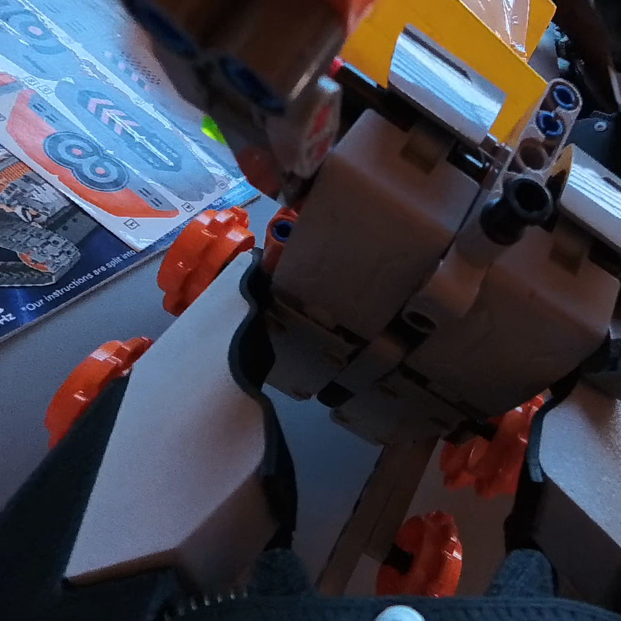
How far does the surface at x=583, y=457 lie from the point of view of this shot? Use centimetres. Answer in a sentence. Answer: The camera is 6.6 cm from the surface at x=583, y=457.
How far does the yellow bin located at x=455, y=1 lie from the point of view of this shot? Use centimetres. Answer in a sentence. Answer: The camera is 28.7 cm from the yellow bin located at x=455, y=1.
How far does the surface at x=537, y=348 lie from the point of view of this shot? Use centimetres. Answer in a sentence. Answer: The camera is 8.4 cm from the surface at x=537, y=348.
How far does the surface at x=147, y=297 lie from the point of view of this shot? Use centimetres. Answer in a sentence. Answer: The camera is 22.1 cm from the surface at x=147, y=297.
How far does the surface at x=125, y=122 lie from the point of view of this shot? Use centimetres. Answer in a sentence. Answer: The camera is 25.7 cm from the surface at x=125, y=122.
